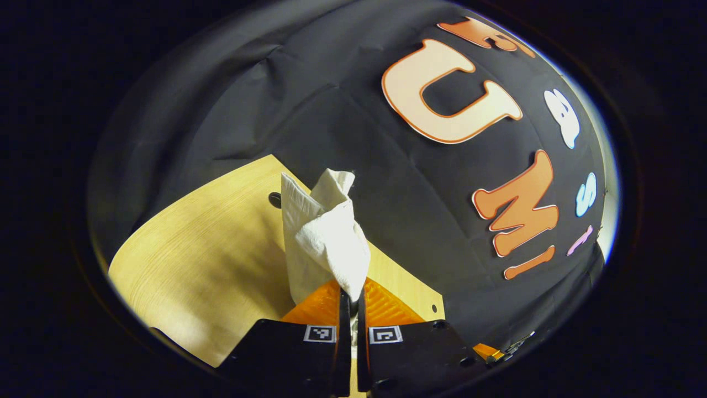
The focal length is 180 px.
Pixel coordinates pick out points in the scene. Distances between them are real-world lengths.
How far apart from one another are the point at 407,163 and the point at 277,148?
1.427ft

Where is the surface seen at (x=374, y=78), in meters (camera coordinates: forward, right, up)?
(0.357, 0.058, 0.373)

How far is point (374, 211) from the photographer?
0.575m

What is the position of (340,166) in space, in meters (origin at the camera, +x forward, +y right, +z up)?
(0.528, -0.039, 0.122)

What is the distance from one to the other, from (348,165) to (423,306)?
742 mm

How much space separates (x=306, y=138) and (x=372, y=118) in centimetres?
21.4

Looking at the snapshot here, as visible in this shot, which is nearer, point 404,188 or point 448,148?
point 448,148

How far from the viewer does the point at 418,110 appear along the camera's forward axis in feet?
1.201

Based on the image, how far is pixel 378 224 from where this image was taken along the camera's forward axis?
0.600 metres

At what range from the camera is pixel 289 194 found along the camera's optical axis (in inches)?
7.38

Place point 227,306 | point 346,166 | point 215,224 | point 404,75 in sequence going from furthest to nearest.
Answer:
1. point 346,166
2. point 404,75
3. point 215,224
4. point 227,306

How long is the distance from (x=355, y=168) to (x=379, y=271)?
16.54 inches

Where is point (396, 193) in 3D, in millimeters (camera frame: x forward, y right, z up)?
(505, 130, 28)

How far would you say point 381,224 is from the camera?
1.952 feet

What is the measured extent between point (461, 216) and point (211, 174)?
0.782m

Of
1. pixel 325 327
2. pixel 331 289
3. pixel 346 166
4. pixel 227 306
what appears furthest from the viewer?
pixel 346 166

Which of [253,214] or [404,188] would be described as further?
[404,188]

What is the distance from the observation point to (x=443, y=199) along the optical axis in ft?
1.485

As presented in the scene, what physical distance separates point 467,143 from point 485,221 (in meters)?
0.274

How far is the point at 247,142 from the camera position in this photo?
1.388ft

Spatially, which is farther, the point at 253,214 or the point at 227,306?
the point at 253,214

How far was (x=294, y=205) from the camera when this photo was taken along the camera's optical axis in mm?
185

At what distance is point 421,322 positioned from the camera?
6.2cm
